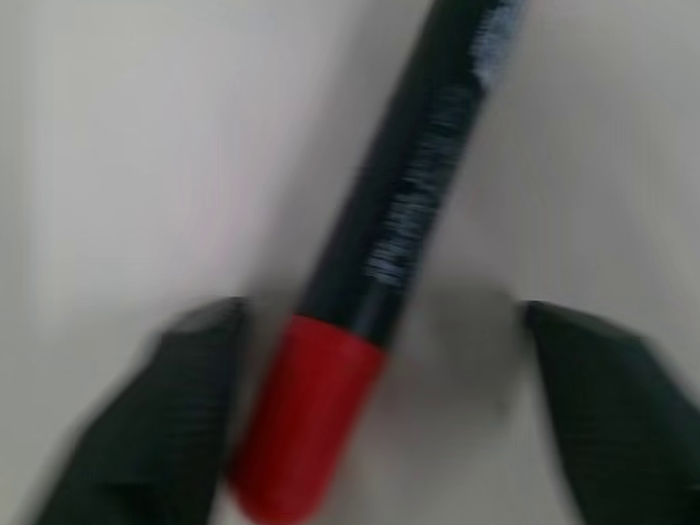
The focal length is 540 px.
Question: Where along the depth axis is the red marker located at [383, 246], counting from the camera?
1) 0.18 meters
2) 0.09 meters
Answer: 2) 0.09 meters

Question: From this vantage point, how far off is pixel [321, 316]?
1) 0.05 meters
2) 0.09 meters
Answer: 2) 0.09 meters

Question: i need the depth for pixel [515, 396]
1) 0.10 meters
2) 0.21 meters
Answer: 1) 0.10 meters

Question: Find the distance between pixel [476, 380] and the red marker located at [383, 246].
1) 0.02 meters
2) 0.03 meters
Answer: 2) 0.03 meters

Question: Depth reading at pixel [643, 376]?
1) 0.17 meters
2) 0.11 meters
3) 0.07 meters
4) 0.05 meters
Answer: 3) 0.07 meters

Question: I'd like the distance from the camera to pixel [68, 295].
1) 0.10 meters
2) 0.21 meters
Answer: 1) 0.10 meters

